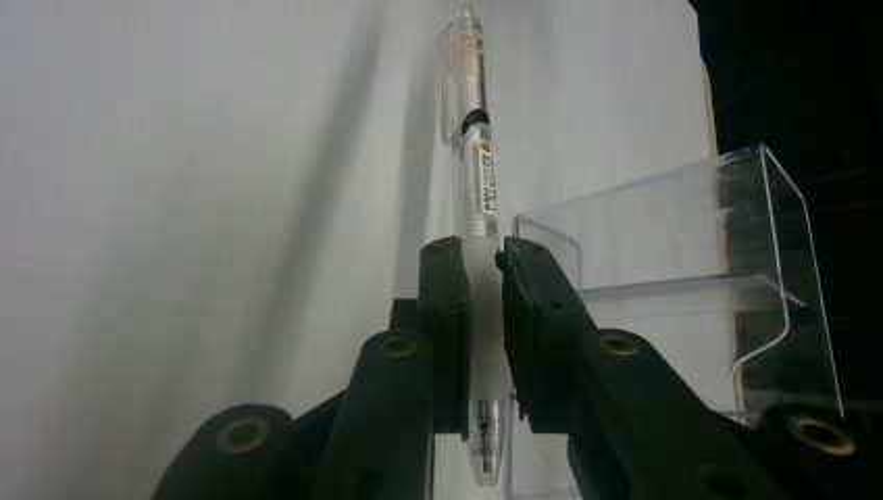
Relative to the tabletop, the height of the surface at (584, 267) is 0.04 m.
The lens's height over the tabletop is 0.13 m.
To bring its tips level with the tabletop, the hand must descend 0.05 m.
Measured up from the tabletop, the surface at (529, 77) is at 0.00 m.
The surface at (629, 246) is 0.05 m above the tabletop.
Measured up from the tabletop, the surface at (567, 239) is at 0.03 m.
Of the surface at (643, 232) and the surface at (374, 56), the surface at (643, 232) is higher.
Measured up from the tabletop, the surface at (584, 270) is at 0.04 m.
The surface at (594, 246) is 0.04 m above the tabletop.
